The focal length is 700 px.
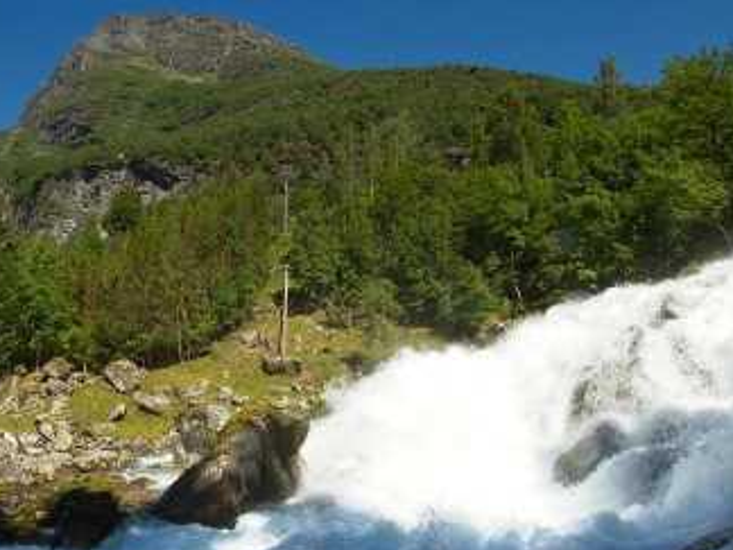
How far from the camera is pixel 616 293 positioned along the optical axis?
38623 mm

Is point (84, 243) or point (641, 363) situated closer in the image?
point (641, 363)

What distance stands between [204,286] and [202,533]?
3706 centimetres

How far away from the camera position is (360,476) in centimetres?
2792

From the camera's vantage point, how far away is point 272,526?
21.7 metres

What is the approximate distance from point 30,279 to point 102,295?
19.3 feet

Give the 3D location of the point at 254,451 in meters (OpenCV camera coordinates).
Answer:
(-4.12, 6.47, 24.77)

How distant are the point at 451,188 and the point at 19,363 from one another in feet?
143

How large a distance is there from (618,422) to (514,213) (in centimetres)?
3472

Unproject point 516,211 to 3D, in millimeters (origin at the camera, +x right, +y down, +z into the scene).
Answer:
(11739, -4898, 58257)

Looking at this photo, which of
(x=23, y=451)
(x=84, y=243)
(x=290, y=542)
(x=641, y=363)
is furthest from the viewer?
(x=84, y=243)

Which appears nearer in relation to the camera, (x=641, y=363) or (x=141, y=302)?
(x=641, y=363)

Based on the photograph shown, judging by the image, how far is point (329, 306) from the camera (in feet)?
203

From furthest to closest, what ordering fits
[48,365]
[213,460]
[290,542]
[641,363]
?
[48,365]
[641,363]
[213,460]
[290,542]

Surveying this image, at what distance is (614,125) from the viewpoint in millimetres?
67530

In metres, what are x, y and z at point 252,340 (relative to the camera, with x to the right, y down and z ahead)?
(-9.51, 5.41, 56.53)

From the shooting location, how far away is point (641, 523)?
18.3 meters

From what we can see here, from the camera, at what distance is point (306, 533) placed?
20.4m

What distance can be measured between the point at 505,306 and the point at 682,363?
95.1 feet

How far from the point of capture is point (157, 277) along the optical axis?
175 feet

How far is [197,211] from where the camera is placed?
231 ft

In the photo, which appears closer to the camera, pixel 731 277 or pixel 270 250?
pixel 731 277

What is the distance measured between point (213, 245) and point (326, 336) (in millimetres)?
14015
